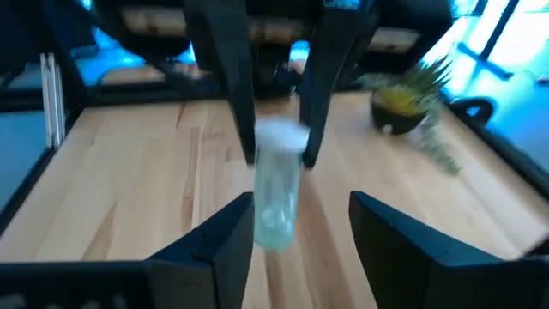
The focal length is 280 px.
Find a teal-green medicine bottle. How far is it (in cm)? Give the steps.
Pixel: (280, 134)
Edges: (255, 183), (299, 184)
Apparent span = sqrt((299 - 255)^2 + (184 - 183)^2) = 44 px
Physical span: about 1.8 cm
Depth = focal length * physical span / apparent span = 280 * 1.8 / 44 = 11.5 cm
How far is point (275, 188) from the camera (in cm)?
11.0
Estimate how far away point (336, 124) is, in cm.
52.8
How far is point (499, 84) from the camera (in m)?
2.463
